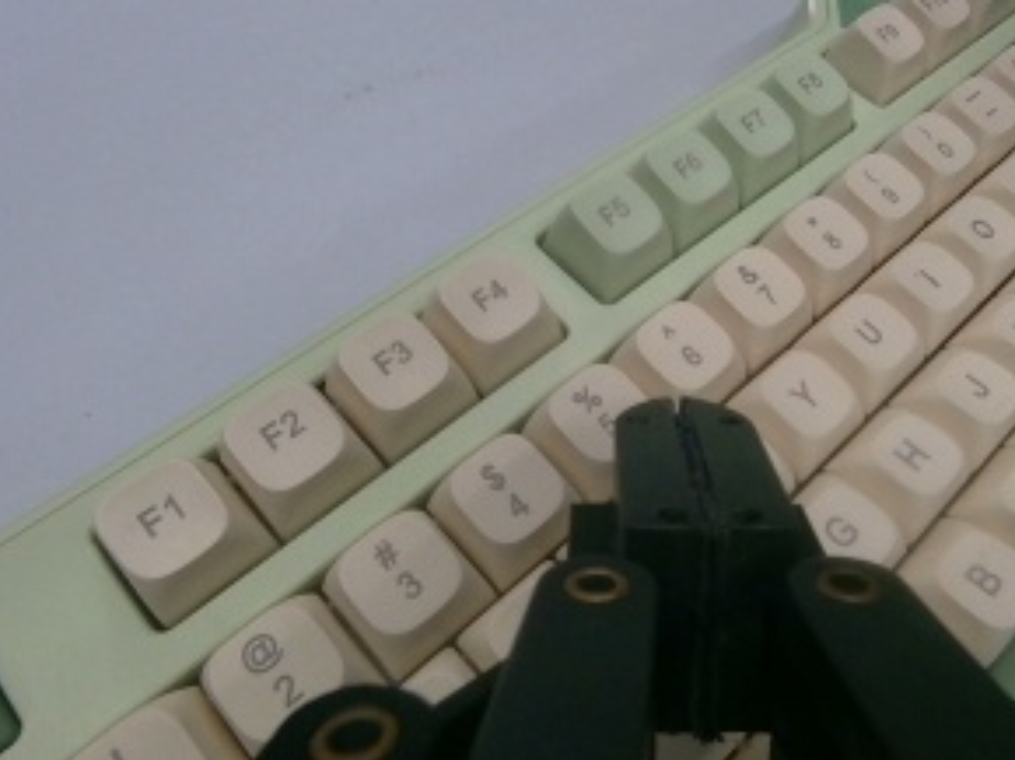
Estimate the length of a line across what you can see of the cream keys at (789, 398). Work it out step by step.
Physical span ≈ 1.6 cm
Opposite edges: (767, 369), (830, 449)
Span in pixels = √((830 − 767)² + (449 − 369)²) = 102 px
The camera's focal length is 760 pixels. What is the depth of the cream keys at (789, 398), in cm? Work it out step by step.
Depth = focal length × physical span ÷ span in pixels = 760 × 1.6 ÷ 102 = 11.9 cm
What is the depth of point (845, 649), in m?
0.06
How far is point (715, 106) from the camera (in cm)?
15.2
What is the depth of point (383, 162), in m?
0.19
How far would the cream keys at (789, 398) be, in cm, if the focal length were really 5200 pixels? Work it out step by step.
Depth = focal length × physical span ÷ span in pixels = 5200 × 1.6 ÷ 102 = 81.6 cm
